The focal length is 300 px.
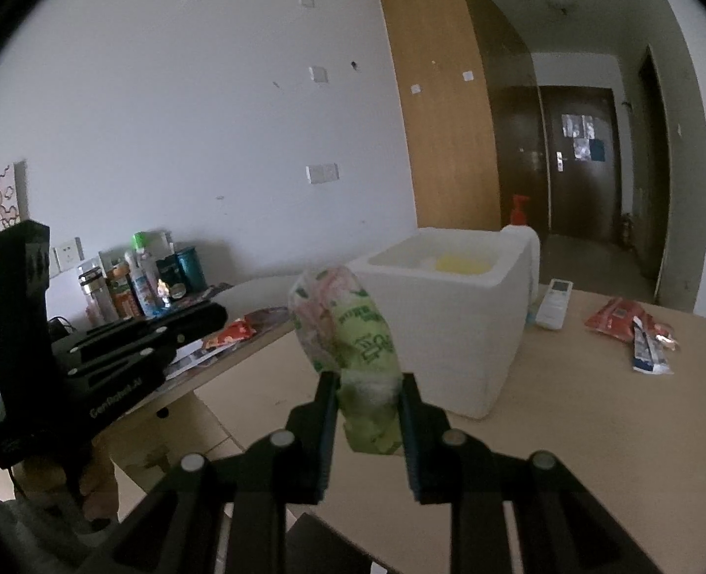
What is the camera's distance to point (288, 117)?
115.8cm

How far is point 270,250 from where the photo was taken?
121.6cm

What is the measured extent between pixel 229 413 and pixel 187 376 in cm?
16.1

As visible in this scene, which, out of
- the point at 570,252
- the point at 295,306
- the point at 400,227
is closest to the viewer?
the point at 295,306

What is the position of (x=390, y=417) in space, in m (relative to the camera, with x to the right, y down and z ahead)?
(0.014, 0.050, 0.107)

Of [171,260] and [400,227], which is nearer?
[171,260]

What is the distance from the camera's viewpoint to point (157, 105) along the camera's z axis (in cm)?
75.2

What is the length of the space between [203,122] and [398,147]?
1200mm

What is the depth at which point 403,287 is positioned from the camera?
0.917 feet

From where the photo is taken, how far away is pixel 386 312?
0.308 meters

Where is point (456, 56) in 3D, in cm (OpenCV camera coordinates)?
(57.8, -135.4, 129.8)

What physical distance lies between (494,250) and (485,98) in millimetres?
1498

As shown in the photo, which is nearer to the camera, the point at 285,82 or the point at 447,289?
the point at 447,289

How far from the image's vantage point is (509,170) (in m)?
1.656

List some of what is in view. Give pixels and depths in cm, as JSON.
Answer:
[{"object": "table", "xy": [613, 412], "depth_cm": 22.2}, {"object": "soft pack", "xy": [360, 342], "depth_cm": 11.7}, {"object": "remote", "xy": [556, 298], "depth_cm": 45.0}, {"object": "foam box", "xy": [445, 333], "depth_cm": 26.5}]

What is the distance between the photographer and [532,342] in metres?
0.382

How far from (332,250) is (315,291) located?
1353mm

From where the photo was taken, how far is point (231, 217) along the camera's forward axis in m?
1.067
